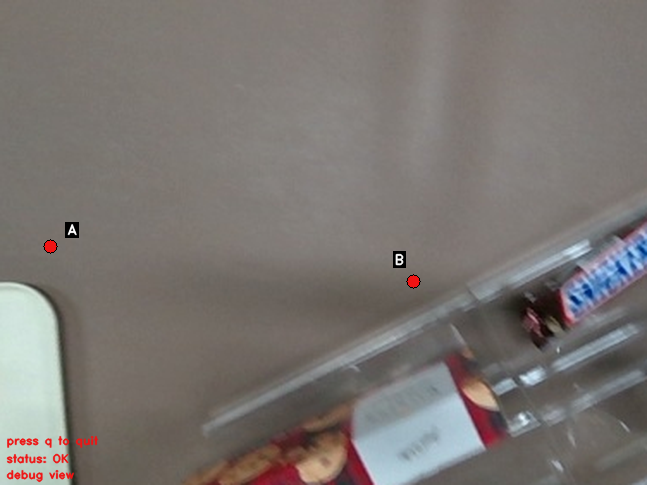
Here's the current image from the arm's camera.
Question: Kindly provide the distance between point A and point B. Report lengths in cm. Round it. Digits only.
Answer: 29

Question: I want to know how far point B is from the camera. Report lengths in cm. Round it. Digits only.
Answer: 51

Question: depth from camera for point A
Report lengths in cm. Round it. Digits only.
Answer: 54

